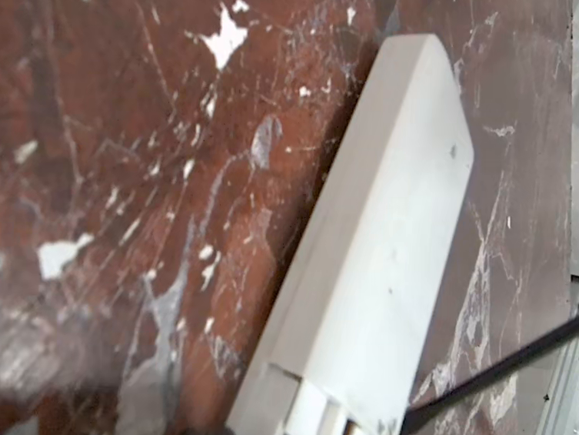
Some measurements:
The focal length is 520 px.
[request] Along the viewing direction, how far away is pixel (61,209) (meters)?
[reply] 0.071 metres
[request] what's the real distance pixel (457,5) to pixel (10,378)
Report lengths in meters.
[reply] 0.197 metres
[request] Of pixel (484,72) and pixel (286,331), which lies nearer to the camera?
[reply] Pixel (286,331)
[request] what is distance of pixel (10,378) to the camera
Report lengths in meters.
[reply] 0.068 metres
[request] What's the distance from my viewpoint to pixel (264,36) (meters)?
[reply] 0.107 metres
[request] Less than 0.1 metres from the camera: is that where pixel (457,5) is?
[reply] No
